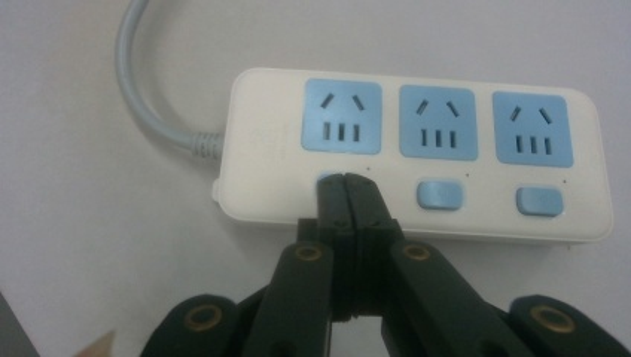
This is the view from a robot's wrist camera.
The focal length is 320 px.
How far back from the lens is the strip at (417, 149) in centimeters? Roughly is fine.
Answer:
14 cm
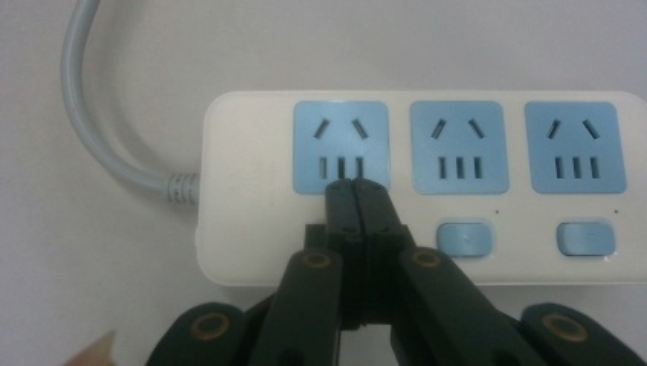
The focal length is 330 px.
How far back from the lens is the spot at (211, 31) in centimeters? Roughly is fine.
Answer:
16 cm
